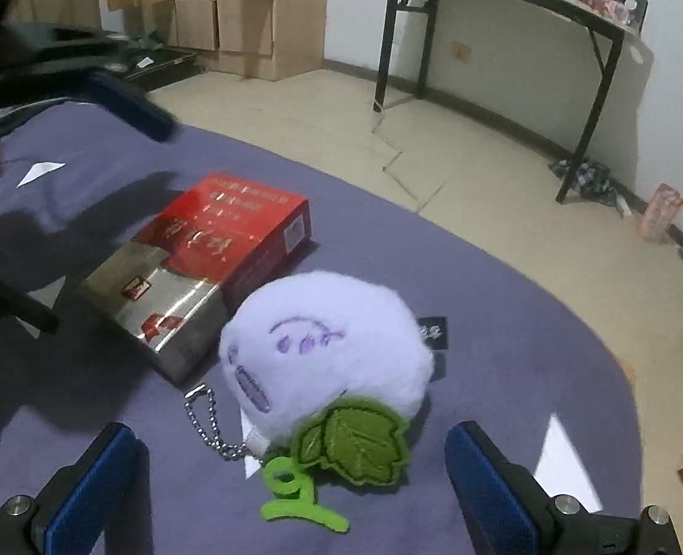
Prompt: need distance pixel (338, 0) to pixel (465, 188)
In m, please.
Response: 1.45 meters

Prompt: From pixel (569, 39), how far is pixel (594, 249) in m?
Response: 1.07 meters

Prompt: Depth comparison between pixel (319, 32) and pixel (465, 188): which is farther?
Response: Pixel (319, 32)

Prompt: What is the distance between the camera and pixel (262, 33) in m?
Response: 1.84 meters

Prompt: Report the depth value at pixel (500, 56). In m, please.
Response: 1.74 meters

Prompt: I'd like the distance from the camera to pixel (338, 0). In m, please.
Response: 1.94 meters

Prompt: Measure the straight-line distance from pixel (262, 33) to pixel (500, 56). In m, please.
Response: 1.30 meters

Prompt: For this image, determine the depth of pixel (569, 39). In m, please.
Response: 1.44 meters

